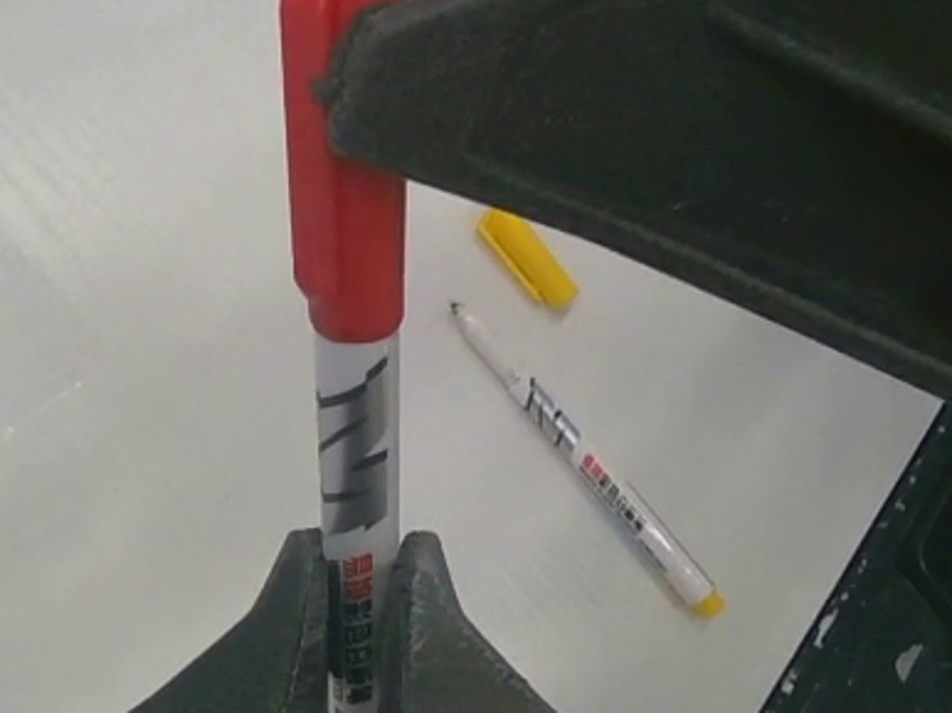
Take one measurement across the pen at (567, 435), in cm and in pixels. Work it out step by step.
Real span ≈ 12.8 cm
Edges: (460, 304), (714, 613)
Apparent span = √((714 - 460)² + (613 - 304)²) = 400 px
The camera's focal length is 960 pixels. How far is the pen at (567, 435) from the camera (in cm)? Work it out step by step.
Depth = focal length · real span / apparent span = 960 · 12.8 / 400 = 30.7 cm
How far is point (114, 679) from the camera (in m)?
0.229
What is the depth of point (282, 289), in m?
0.277
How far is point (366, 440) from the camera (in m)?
0.114
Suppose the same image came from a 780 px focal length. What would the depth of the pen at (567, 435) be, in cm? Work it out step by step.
Depth = focal length · real span / apparent span = 780 · 12.8 / 400 = 25.0 cm
